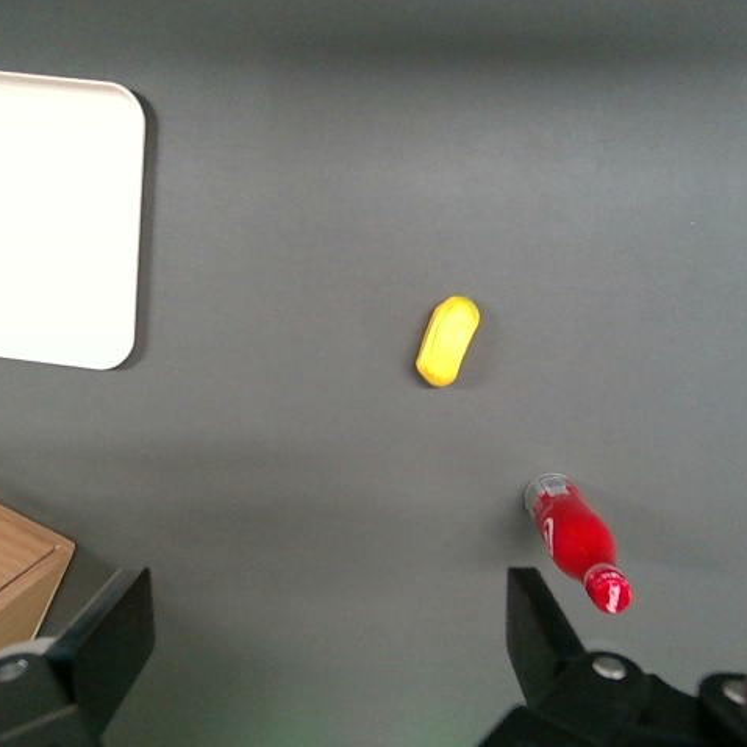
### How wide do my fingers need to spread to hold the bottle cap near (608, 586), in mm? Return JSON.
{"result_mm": 28}

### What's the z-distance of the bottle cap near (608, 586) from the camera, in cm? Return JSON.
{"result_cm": 41.2}

